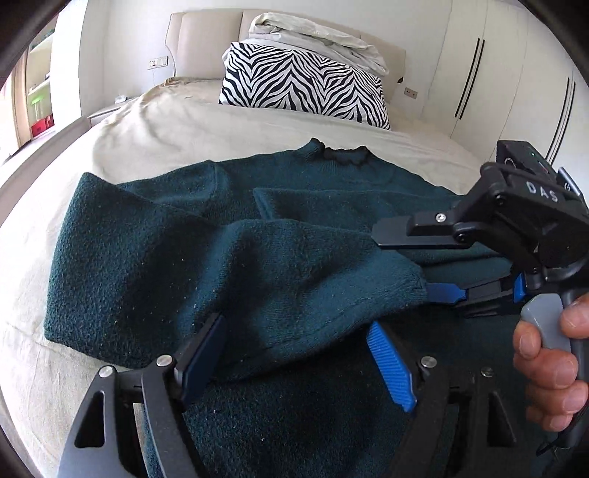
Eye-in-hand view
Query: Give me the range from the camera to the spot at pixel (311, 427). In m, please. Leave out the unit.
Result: 0.10
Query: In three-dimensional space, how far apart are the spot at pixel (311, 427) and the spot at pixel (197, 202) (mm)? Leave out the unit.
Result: 197
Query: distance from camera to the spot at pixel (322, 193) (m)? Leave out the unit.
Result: 0.23
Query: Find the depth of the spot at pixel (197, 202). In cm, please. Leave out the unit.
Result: 19
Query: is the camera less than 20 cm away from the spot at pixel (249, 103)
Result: No.
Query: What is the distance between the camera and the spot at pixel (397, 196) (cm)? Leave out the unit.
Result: 27
